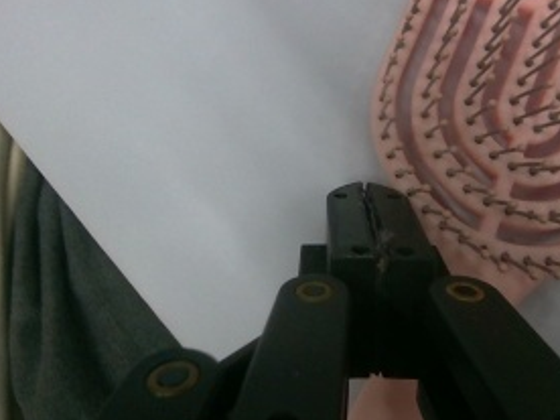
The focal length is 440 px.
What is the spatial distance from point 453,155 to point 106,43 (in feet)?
0.34

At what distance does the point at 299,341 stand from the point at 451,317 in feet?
0.07

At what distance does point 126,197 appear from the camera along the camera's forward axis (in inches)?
5.18

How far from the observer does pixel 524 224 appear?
8.9 cm

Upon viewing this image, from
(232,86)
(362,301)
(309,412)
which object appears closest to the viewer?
(309,412)

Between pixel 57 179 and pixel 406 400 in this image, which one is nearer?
pixel 406 400

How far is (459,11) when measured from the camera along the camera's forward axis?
0.09 meters

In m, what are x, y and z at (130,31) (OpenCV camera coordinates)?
(-0.043, -0.052, 0.130)

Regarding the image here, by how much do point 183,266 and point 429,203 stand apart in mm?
72

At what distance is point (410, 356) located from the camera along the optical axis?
0.08m

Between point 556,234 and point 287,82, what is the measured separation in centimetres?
7.8

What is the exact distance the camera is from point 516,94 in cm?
8.9

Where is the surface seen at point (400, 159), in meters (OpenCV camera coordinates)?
(0.026, -0.011, 0.094)

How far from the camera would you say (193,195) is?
0.421 ft

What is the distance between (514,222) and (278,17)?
83 millimetres

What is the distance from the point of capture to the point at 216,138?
0.417 feet

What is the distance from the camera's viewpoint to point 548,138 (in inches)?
3.66

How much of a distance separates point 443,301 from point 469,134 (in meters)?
0.04

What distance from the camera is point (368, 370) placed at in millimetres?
79

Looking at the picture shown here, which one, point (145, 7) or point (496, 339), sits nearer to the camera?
point (496, 339)

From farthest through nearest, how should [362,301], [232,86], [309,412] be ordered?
[232,86]
[362,301]
[309,412]

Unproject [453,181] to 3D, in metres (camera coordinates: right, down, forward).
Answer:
(0.037, -0.006, 0.092)

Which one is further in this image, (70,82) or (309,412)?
(70,82)
